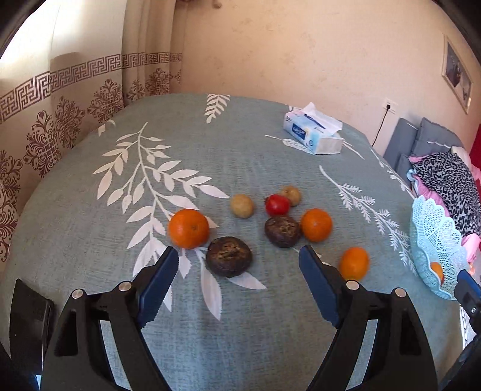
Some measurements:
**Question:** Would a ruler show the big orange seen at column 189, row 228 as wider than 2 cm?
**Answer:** yes

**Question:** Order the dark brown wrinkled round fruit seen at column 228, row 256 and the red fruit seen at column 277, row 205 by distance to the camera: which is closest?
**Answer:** the dark brown wrinkled round fruit

